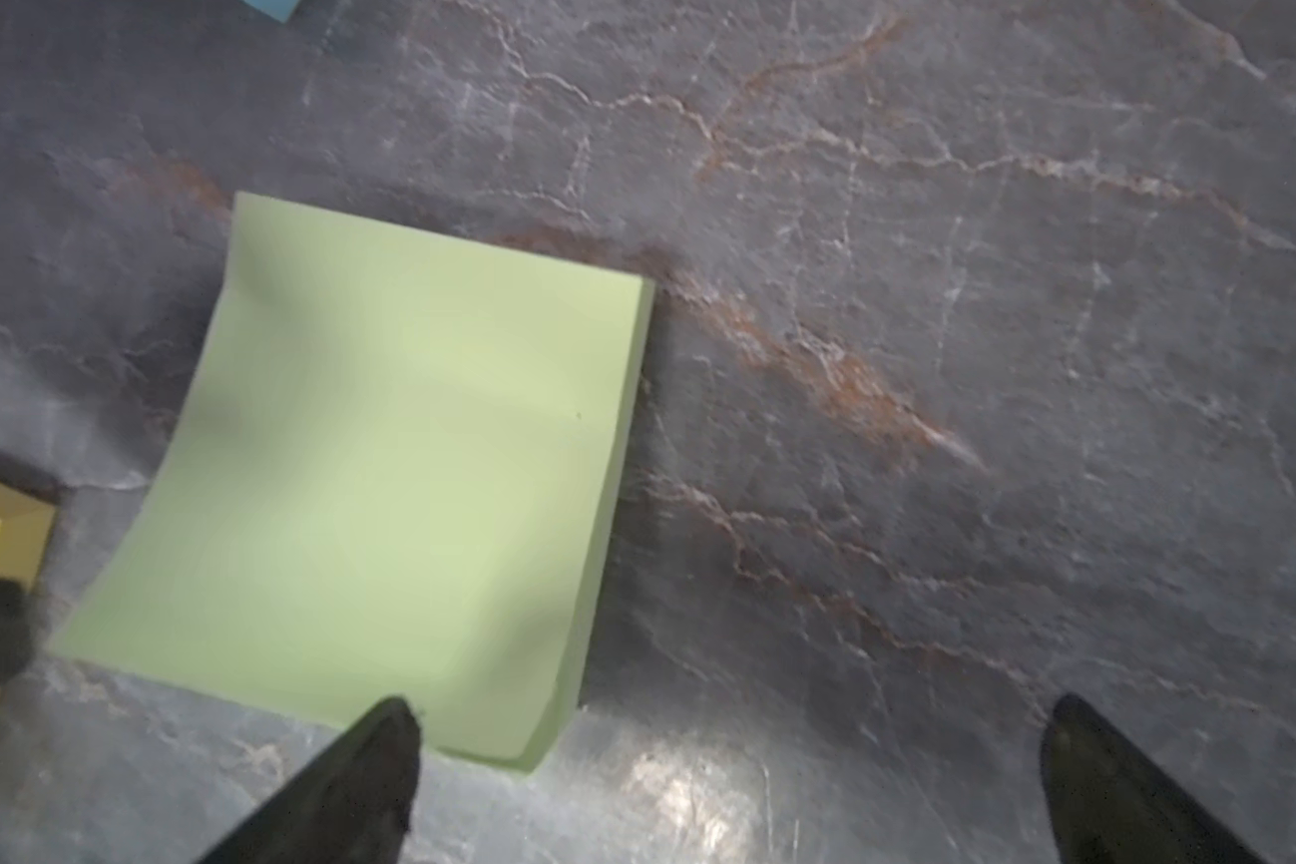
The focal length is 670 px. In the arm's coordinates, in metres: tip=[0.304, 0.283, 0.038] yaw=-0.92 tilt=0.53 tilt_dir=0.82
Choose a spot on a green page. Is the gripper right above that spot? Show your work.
Green page: at (361, 549)
Going straight down, the gripper lands at: (739, 673)
Gap right in the picture ≈ -0.067 m
Gap up in the picture ≈ 0.019 m
Picture right, in the arm's axes = (cos(yaw), sin(yaw)) = (cos(-0.92), sin(-0.92)) = (0.606, -0.796)
Picture up, in the arm's axes = (-sin(yaw), cos(yaw)) = (0.796, 0.606)
Move = gap right × picture right + gap up × picture up = -0.067 × (0.606, -0.796) + 0.019 × (0.796, 0.606) = (-0.025, 0.065) m
New position = tip + move = (0.304, 0.283) + (-0.025, 0.065) = (0.279, 0.348) m
Distance to move = √((-0.025)² + 0.065²) = 0.070 m
Lined up (within 0.02 m)? 0.070 ≥ 0.02, so no
